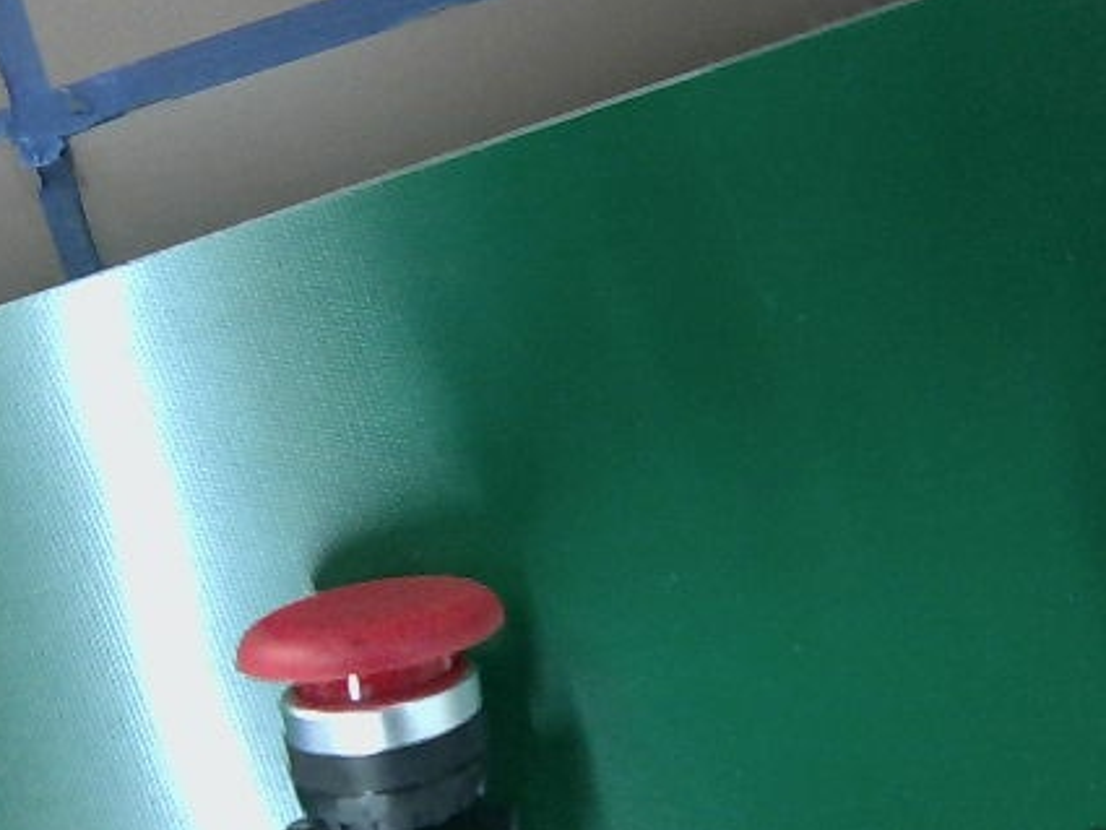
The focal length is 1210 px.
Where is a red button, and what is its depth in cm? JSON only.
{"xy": [383, 641], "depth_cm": 17.5}
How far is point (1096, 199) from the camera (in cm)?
18.9
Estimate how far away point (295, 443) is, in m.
0.194
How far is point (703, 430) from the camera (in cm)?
19.3
